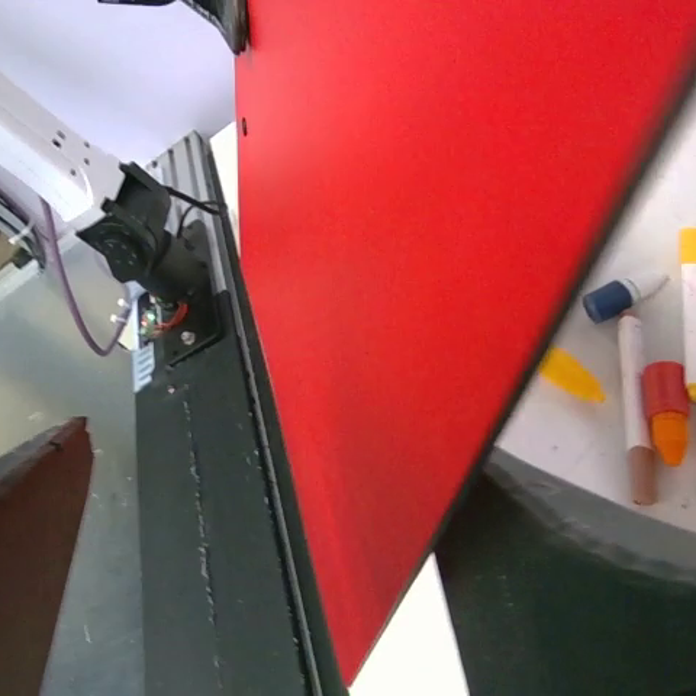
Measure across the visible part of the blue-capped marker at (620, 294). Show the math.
Real size ≈ 5.6 cm
Endpoints: (586, 312), (663, 274)
Size in the image = √((663 - 586)² + (312 - 274)²) = 86 px
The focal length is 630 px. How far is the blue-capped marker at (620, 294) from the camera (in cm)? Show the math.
Depth = focal length · real size / size in the image = 630 · 5.6 / 86 = 41.0 cm
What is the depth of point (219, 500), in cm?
50.2
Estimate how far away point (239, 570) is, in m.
0.457
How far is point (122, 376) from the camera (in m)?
0.668
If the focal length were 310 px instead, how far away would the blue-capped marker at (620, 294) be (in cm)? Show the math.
Depth = focal length · real size / size in the image = 310 · 5.6 / 86 = 20.2 cm
